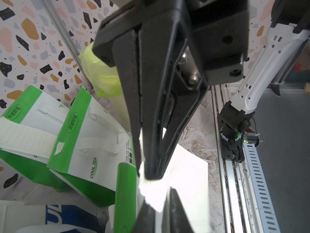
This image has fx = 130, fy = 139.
How far are the tips of the gripper jaws from the green-and-white bag at (80, 159)?
I estimate 22.3 cm.
